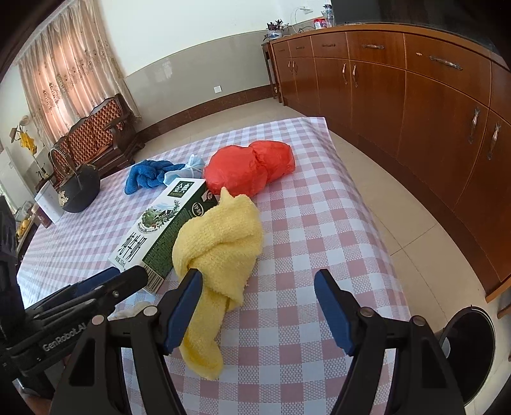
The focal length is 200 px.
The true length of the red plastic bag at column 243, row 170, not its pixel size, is 10.4 centimeters.
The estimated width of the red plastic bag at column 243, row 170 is 5.3 centimeters.
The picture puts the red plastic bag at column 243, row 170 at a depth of 19.2 centimeters.
